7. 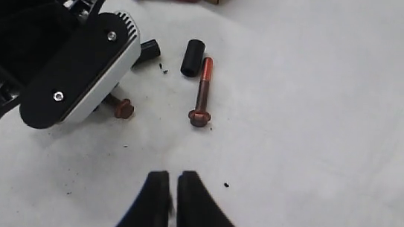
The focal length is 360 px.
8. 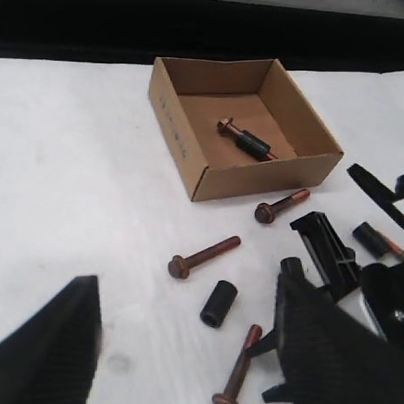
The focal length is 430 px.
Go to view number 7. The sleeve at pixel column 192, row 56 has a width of 0.02 metres.
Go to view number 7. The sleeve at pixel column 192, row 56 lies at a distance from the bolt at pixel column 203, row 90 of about 0.04 metres.
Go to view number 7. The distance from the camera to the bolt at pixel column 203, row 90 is 0.34 metres.
